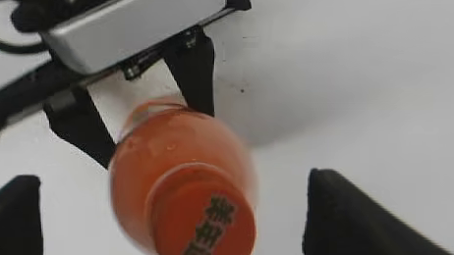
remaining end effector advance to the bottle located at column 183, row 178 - 2 centimetres
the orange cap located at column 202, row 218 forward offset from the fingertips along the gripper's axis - 1 centimetre
